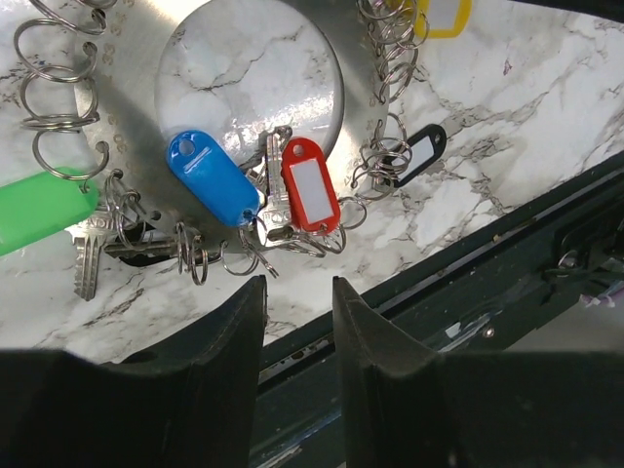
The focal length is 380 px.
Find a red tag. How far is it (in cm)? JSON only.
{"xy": [315, 207], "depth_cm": 19.0}
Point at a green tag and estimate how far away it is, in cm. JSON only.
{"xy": [42, 204], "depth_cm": 14.2}
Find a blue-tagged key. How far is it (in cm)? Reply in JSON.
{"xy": [198, 161], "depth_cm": 16.0}
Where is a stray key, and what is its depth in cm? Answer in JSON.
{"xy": [92, 233], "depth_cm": 16.2}
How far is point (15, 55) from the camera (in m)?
0.128
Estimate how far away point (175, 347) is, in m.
0.081
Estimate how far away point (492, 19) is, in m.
0.212
